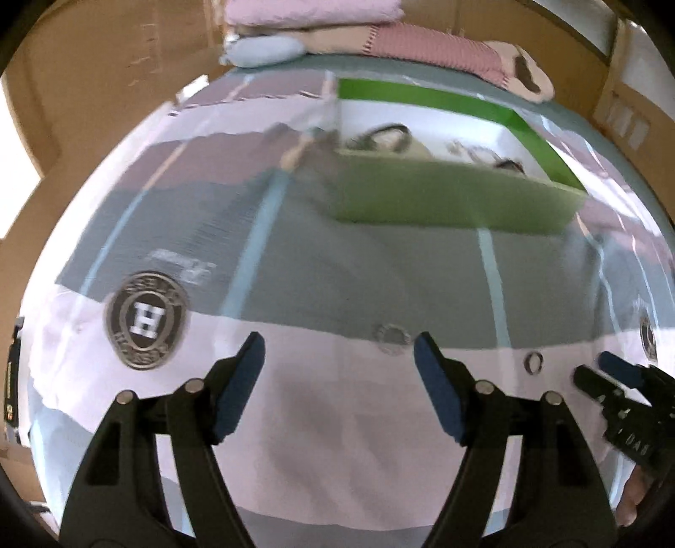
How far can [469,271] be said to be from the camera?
20.0 cm

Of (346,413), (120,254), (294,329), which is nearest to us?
(346,413)

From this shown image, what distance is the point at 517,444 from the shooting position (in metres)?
0.120

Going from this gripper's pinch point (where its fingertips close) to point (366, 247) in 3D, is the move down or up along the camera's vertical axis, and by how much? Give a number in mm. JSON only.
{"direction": "up", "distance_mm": 51}

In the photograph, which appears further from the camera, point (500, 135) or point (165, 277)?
point (500, 135)

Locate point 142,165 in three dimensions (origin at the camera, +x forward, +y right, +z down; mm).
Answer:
(289, -297, -155)

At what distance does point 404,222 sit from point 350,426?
0.168 metres

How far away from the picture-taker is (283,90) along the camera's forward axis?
1.362 feet

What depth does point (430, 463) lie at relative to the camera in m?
0.121

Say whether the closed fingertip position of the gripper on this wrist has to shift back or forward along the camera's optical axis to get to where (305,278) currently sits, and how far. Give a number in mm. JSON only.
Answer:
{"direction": "forward", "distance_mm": 62}

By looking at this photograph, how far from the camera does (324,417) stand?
139 mm

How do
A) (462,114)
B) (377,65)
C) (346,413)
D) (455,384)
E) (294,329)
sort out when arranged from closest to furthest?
(455,384), (346,413), (294,329), (462,114), (377,65)

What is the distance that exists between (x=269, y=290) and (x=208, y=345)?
0.200 feet

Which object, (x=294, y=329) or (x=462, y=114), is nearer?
(x=294, y=329)

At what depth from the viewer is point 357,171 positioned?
175 millimetres

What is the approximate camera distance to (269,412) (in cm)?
13.8

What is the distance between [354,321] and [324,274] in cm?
4.3

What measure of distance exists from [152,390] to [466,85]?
2.957ft

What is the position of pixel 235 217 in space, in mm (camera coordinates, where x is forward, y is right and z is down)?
(223, -94, -46)

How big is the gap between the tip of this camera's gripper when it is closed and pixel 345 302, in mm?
53

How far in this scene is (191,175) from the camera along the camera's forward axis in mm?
260

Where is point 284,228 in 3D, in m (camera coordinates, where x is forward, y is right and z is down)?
(0.218, -0.046, -0.034)

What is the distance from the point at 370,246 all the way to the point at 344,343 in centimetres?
8.3

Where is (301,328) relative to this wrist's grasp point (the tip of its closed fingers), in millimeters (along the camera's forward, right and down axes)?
(40, -24, 6)

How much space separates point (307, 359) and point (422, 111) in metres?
0.342

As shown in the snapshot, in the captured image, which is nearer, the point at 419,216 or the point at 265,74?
the point at 419,216

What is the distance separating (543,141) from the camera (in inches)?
9.06
